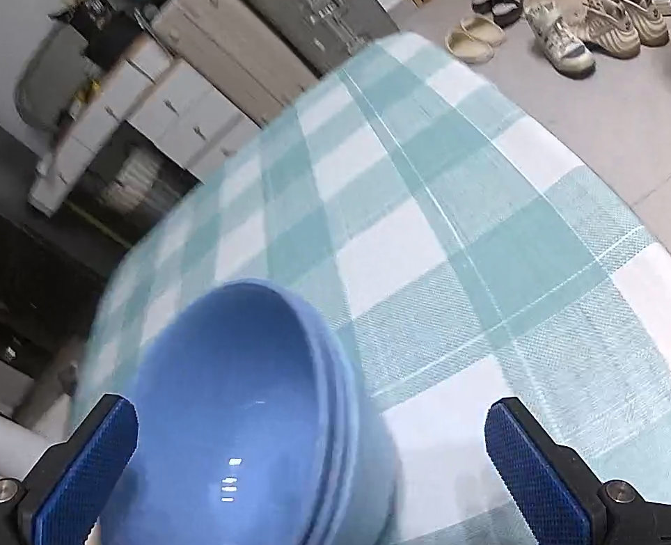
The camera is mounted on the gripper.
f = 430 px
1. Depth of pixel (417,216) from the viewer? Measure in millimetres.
around 315 millimetres
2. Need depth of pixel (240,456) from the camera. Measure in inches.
around 9.3 inches
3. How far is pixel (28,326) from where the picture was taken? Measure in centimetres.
around 206.5 centimetres
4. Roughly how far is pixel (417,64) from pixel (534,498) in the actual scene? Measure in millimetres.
around 475 millimetres
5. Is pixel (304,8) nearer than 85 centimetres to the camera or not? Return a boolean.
false
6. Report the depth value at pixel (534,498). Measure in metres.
around 0.081 metres
